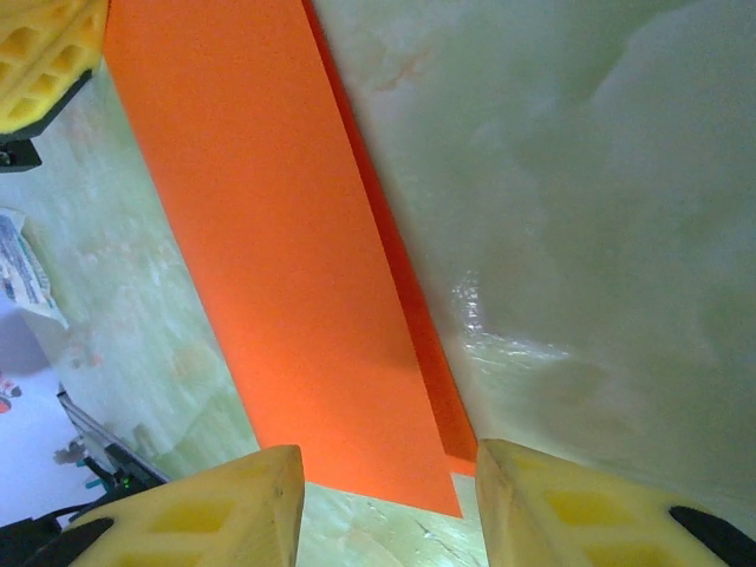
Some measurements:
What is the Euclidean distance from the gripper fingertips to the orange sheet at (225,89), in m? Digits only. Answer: 0.10
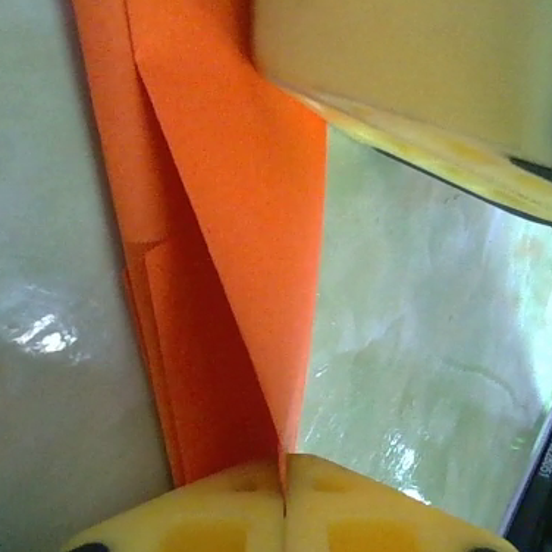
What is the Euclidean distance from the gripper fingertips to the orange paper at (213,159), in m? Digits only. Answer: 0.05
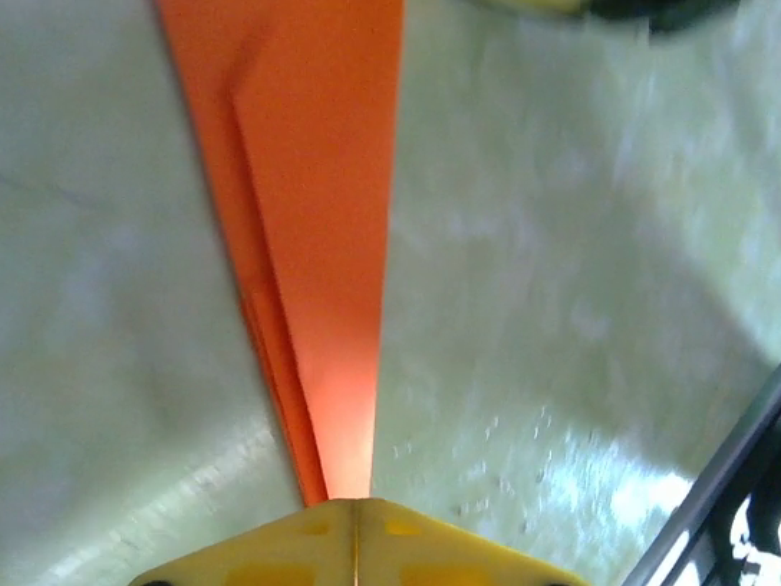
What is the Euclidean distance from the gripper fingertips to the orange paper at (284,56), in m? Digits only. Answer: 0.10
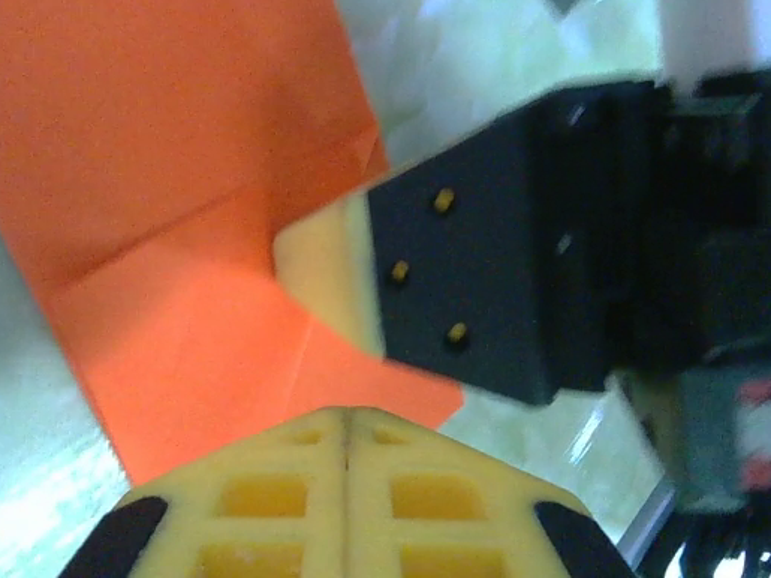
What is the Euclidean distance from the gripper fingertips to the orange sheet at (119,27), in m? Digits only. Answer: 0.09
